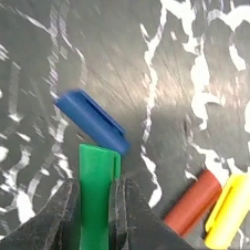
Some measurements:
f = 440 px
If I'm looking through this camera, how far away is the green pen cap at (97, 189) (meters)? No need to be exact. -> 0.14 meters.
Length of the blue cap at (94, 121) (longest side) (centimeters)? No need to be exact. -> 4 centimeters.
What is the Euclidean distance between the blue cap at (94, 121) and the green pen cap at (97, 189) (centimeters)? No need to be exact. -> 7 centimeters.
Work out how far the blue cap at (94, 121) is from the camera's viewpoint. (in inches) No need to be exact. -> 8 inches.
